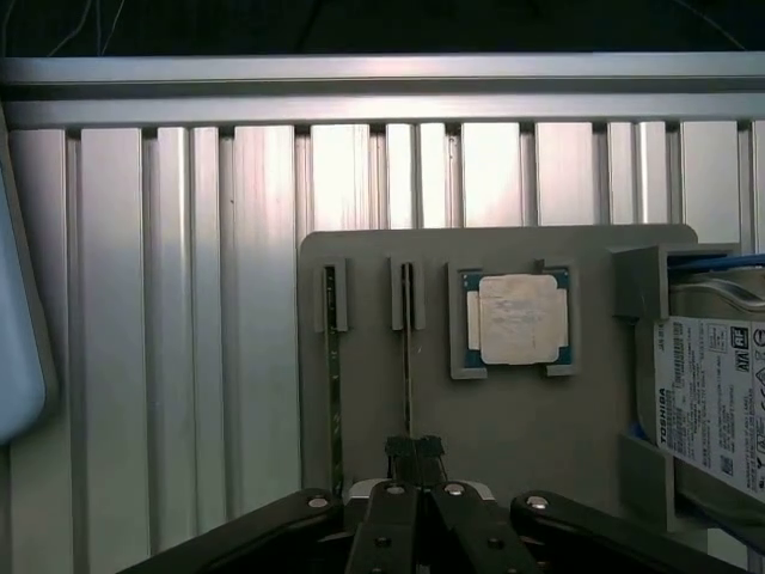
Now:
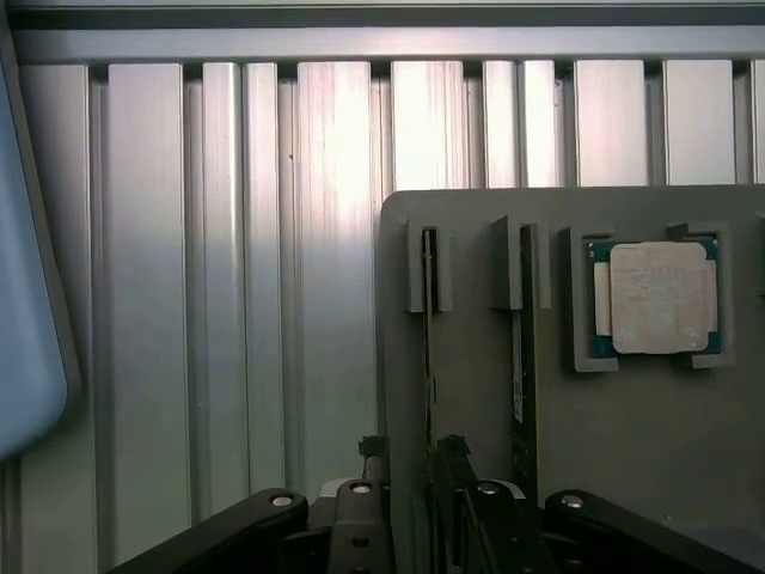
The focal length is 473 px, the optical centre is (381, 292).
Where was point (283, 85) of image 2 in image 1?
[225, 142]
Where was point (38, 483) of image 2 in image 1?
[25, 468]
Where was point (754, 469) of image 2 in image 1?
[603, 456]
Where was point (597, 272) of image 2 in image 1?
[469, 298]
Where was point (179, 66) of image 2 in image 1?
[138, 130]
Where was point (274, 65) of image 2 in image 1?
[215, 128]
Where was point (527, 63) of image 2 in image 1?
[422, 125]
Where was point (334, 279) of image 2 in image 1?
[263, 302]
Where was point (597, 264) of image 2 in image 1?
[469, 292]
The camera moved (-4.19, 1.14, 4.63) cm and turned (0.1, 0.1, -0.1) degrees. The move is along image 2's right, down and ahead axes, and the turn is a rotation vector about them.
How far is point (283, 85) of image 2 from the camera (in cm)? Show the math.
Match in image 1: (225, 142)
Lens distortion: small
With the camera's turn undone = (225, 142) rotated by (-0.1, -0.1, 0.1) degrees = (224, 143)
Shift in x = 224 − 283 = -59 px
Pixels from centre = 224 − 381 = -157 px
Depth = (focal length × move right − pixels from centre × move ahead) ÷ shift = (473 × (-4.19) − (-157) × 4.63) ÷ (-59) = (-1981.87 − (-726.91)) ÷ (-59) = -1254.96 ÷ (-59) = 21.3 cm
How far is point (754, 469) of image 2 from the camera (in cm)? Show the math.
Match in image 1: (603, 456)
Lens distortion: small
With the camera's turn undone = (603, 456) rotated by (-0.1, -0.1, 0.1) degrees = (602, 457)
Shift in x = 602 − 754 = -152 px
Pixels from centre = 602 − 381 = 221 px
Depth = (focal length × move right − pixels from centre × move ahead) ÷ shift = (473 × (-4.19) − 221 × 4.63) ÷ (-152) = (-1981.87 − 1023.23) ÷ (-152) = -3005.1 ÷ (-152) = 19.8 cm
